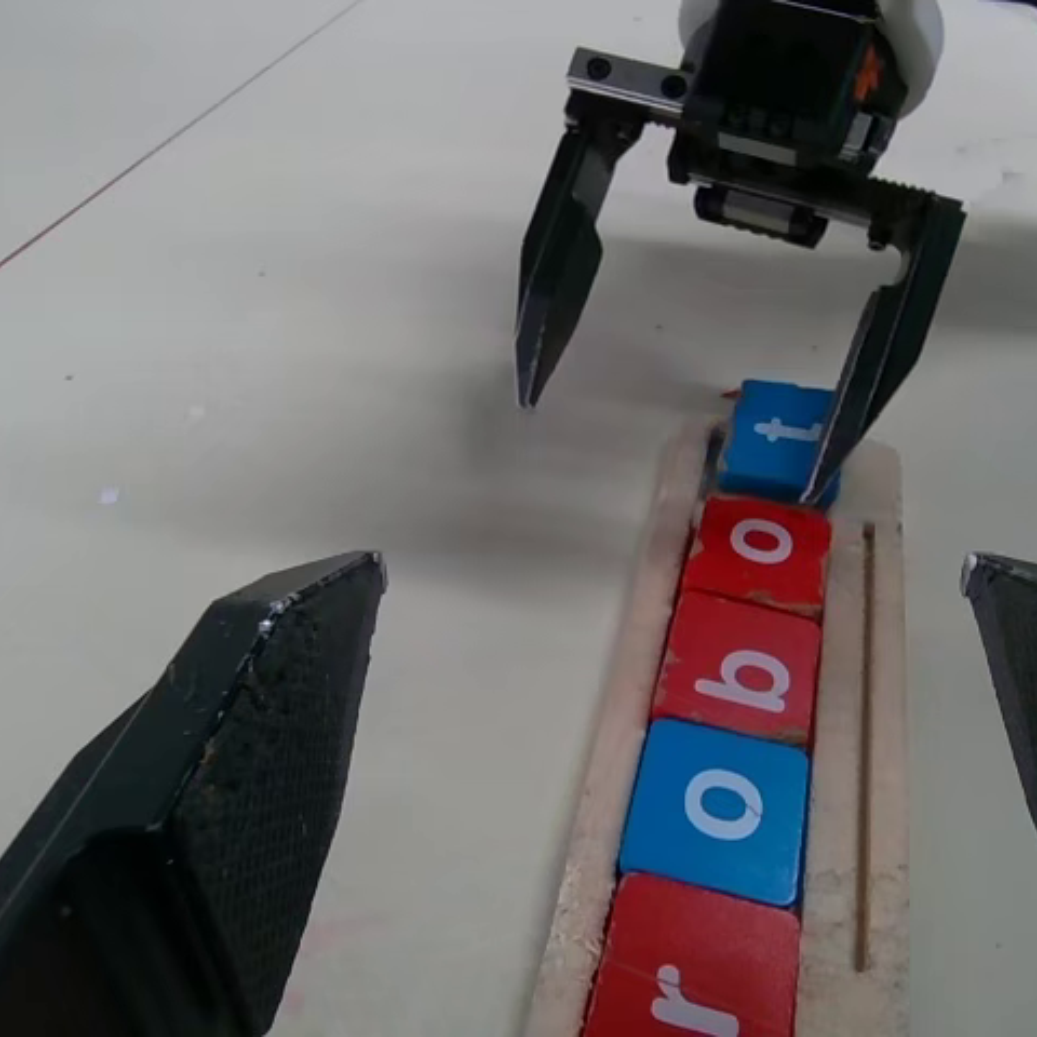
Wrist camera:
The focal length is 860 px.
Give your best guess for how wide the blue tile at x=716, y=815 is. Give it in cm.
2.9
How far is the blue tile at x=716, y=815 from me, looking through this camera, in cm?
14.6
